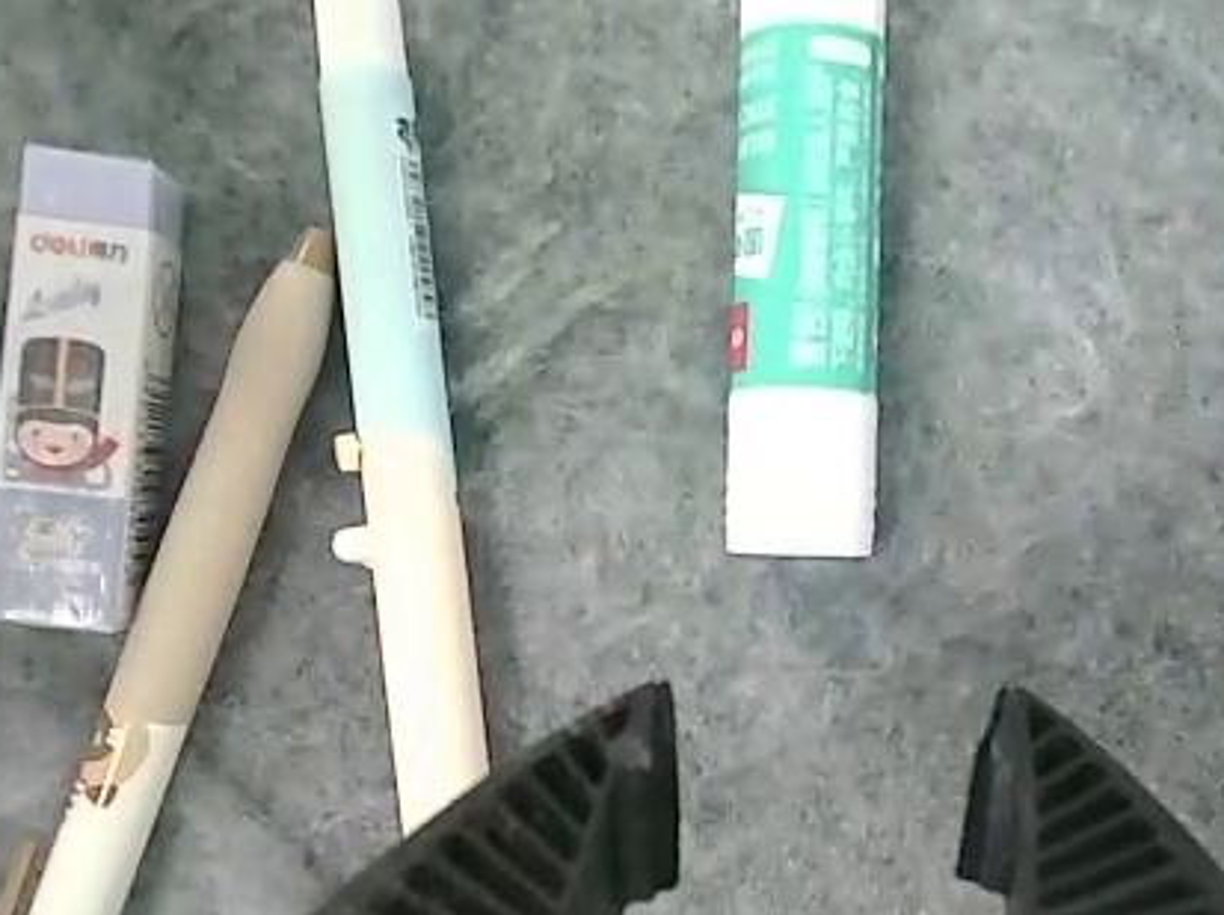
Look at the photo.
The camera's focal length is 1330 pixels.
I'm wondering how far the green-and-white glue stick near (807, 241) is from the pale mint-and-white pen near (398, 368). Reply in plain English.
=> Roughly 5.7 cm in a straight line.
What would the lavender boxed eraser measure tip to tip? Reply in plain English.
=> close to 6.1 cm
